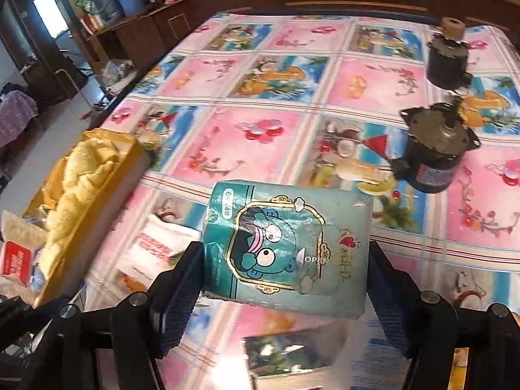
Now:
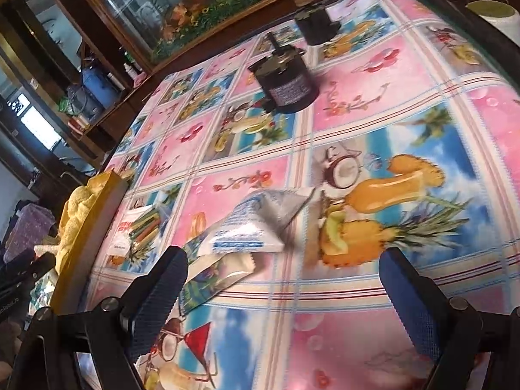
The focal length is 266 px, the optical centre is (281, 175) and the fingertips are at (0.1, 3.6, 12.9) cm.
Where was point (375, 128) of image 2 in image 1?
[502, 269]
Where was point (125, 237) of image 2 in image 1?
[153, 266]
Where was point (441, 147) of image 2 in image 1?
out of view
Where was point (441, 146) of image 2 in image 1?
out of view
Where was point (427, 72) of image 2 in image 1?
out of view
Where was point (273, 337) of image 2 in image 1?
out of view
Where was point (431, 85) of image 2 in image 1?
out of view
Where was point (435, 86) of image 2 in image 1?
out of view
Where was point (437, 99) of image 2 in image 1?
out of view
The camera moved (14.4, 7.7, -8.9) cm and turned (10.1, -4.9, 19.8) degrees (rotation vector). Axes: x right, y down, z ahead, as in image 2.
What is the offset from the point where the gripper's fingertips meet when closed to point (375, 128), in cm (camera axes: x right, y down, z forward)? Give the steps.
Same point in image 1: (502, 269)
Lens distortion: too large to triangulate
Depth ≈ 22.2 cm
Right of the camera ≈ 8.3 cm
Down from the camera ≈ -4.2 cm
From the fingertips = (right, down, depth) − fingertips = (8.3, -4.2, 22.2) − (0.1, 3.6, 12.9) = (8.2, -7.8, 9.3) cm
Between the fingers? no
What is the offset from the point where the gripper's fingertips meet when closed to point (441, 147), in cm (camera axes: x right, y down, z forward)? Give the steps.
Same point in image 1: out of view, so can't triangulate
Depth ≈ 16.7 cm
Right of the camera ≈ 11.6 cm
Down from the camera ≈ -2.1 cm
From the fingertips = (right, down, depth) − fingertips = (11.6, -2.1, 16.7) − (0.1, 3.6, 12.9) = (11.5, -5.7, 3.8) cm
Between the fingers? no
